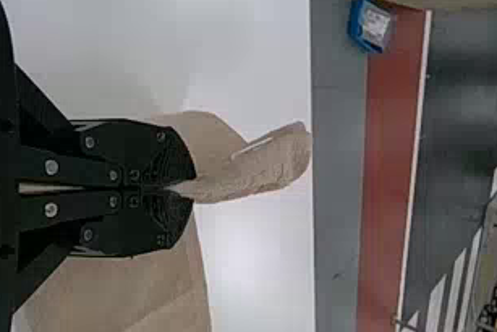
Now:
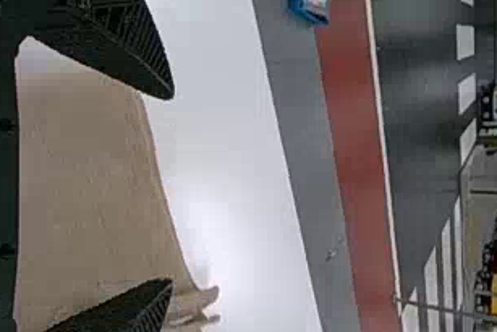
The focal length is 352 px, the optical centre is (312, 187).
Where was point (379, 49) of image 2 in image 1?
[429, 76]
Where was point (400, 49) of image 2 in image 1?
[451, 77]
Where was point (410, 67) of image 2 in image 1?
[457, 95]
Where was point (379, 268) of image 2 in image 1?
[385, 287]
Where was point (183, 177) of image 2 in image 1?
[229, 267]
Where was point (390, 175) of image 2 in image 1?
[415, 200]
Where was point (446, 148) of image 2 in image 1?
[477, 175]
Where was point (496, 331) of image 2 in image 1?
out of view
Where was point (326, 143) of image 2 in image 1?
[357, 163]
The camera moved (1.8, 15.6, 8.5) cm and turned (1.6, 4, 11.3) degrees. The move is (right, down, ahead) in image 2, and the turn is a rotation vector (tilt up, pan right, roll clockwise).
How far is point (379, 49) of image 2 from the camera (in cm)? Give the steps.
Match in image 1: (429, 76)
Lens distortion: small
Corrected for the turn = (429, 76) rotated by (-1.6, -4, -11.3) degrees = (379, 71)
Disparity in y = 71 - 49 = 22 px
Pixels from centre = 71 - 187 = -116 px
Depth = (focal length * move down - pixels from centre * move ahead) / disparity = (352 * 15.6 - (-116) * 8.5) / 22 = (5491.2 - (-986)) / 22 = 6477.2 / 22 = 294.4 cm
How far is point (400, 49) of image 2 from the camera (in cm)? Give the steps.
Match in image 1: (451, 77)
Lens distortion: small
Corrected for the turn = (451, 77) rotated by (-1.6, -4, -11.3) degrees = (400, 68)
Disparity in y = 68 - 49 = 19 px
Pixels from centre = 68 - 187 = -119 px
Depth = (focal length * move down - pixels from centre * move ahead) / disparity = (352 * 15.6 - (-119) * 8.5) / 19 = (5491.2 - (-1011.5)) / 19 = 6502.7 / 19 = 342.2 cm
